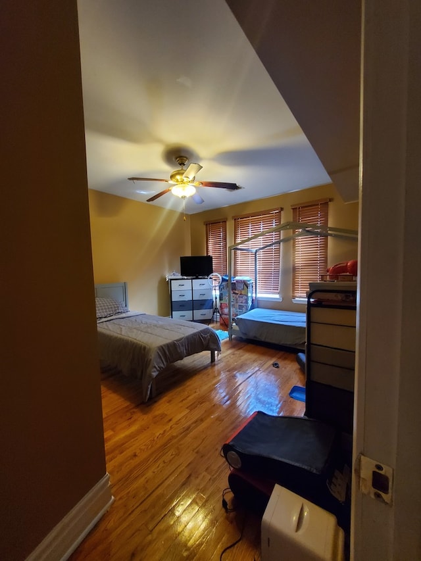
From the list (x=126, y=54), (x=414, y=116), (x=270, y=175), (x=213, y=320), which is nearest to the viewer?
(x=414, y=116)

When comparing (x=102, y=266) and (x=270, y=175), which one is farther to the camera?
(x=102, y=266)

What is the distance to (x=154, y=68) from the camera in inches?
59.6

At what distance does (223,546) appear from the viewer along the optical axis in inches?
42.0

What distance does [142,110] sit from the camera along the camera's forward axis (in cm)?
189

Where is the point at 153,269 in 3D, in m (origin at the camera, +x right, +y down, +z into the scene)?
(-1.27, -0.23, 4.88)

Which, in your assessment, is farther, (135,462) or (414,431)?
(135,462)

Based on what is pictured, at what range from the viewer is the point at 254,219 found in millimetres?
4578

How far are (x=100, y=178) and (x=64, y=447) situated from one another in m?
3.42

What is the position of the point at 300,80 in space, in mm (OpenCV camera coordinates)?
(510, -1128, 1235)

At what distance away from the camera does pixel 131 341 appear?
238cm

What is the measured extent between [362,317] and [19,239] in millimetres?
1152

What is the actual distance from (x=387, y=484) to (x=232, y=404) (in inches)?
75.9

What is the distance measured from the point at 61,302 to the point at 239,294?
358 cm

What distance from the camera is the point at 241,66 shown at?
1495 mm

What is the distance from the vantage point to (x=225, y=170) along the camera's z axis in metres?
3.16

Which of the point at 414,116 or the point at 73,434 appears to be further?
the point at 73,434

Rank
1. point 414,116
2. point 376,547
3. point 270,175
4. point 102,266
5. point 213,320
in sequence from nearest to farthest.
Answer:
point 414,116 < point 376,547 < point 270,175 < point 102,266 < point 213,320

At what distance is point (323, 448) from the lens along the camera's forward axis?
3.77ft

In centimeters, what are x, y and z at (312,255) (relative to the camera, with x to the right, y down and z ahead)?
(183, -45, 393)

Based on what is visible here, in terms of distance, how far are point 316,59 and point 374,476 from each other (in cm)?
165

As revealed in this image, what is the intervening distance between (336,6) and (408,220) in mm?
1180

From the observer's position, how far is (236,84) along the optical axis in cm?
164
